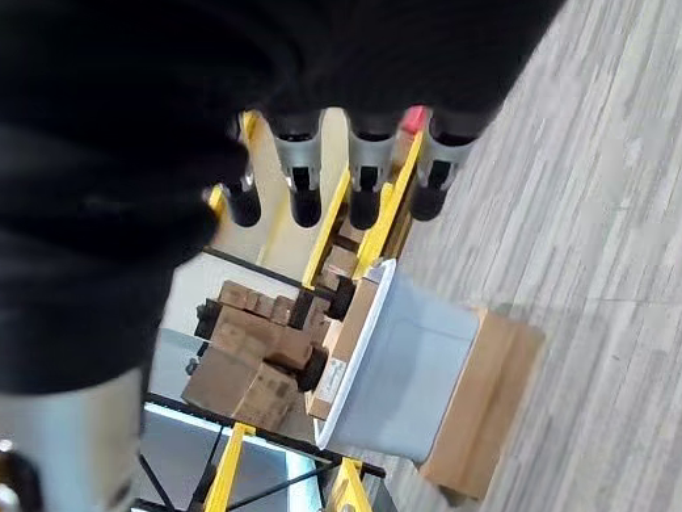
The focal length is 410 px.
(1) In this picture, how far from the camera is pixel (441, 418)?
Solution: About 42.1 inches
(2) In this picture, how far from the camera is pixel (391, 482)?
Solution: About 50.9 inches
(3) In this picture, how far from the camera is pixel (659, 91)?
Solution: About 37.3 inches
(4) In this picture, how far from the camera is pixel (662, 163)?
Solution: About 34.0 inches
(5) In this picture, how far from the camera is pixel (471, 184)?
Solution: About 62.8 inches
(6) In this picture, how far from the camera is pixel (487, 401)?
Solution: About 41.5 inches
